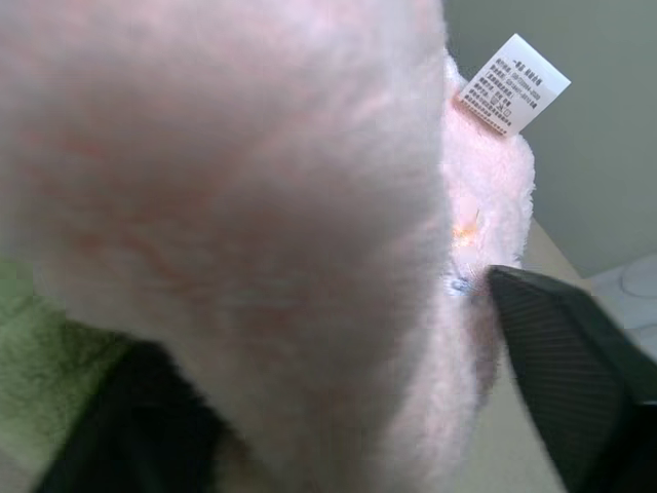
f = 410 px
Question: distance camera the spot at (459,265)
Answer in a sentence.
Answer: From where the picture was taken, the spot at (459,265) is about 0.099 meters away.

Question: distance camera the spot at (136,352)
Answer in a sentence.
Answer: From where the picture was taken, the spot at (136,352) is about 0.068 meters away.

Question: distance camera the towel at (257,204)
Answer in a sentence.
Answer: From where the picture was taken, the towel at (257,204) is about 0.053 meters away.

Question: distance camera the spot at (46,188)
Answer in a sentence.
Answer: From where the picture was taken, the spot at (46,188) is about 0.050 meters away.

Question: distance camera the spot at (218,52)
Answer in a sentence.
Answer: From where the picture was taken, the spot at (218,52) is about 0.048 meters away.

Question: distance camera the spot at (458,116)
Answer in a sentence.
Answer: From where the picture was taken, the spot at (458,116) is about 0.139 meters away.

